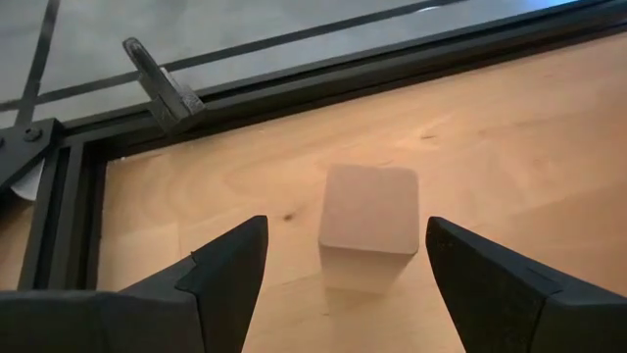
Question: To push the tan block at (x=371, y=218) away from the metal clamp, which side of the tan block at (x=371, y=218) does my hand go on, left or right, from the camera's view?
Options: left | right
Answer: left

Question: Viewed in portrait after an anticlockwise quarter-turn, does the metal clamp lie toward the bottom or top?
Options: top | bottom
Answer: bottom

